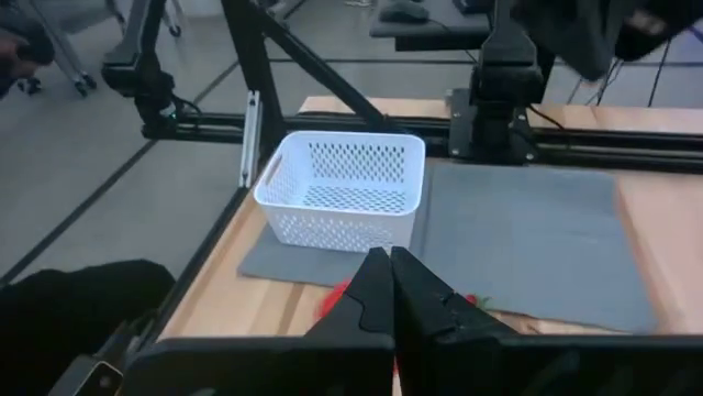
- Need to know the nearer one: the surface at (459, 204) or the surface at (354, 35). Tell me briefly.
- Closer: the surface at (459, 204)
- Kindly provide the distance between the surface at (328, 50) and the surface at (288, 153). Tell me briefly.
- About 281 cm apart.
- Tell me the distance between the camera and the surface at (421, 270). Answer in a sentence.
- I'd say 9 cm.
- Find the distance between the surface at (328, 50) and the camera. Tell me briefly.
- Looks like 303 cm.
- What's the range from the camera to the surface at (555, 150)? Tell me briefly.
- Roughly 53 cm from the viewpoint.
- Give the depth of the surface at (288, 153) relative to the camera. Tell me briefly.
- Looks like 49 cm.
